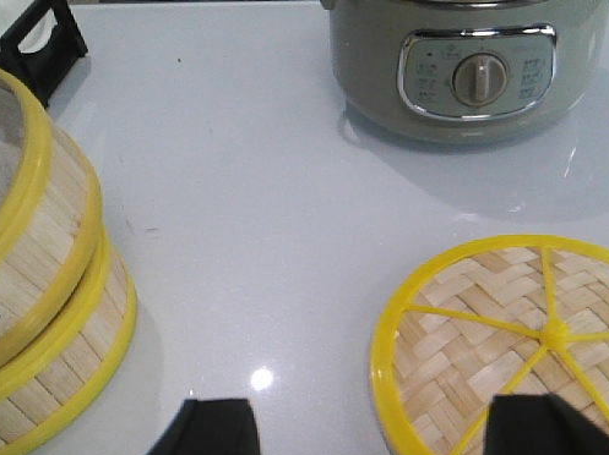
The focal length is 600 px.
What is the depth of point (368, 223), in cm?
49.2
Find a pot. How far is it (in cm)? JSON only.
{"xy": [438, 70], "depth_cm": 46.2}
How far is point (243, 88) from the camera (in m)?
0.629
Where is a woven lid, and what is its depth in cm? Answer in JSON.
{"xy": [505, 314], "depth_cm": 38.1}
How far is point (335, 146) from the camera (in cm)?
56.0
